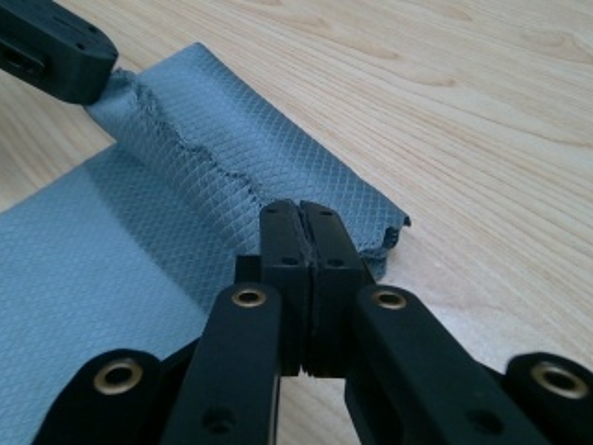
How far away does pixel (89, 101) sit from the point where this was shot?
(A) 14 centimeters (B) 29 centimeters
A
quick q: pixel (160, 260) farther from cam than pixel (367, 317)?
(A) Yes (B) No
A
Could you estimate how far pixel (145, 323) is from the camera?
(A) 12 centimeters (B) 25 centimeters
A
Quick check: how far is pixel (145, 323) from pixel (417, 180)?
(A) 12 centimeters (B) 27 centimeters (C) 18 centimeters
A
